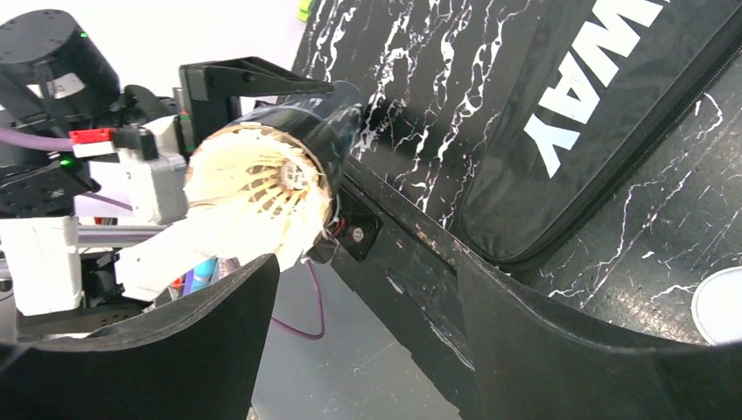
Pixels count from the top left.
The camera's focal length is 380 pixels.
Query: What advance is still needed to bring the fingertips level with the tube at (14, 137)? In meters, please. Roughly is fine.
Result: 0.13 meters
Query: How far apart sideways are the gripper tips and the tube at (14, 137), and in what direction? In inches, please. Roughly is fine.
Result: left by 10 inches
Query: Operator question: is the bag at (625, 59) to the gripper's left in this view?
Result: no
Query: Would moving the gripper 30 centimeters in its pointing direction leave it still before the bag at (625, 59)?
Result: no
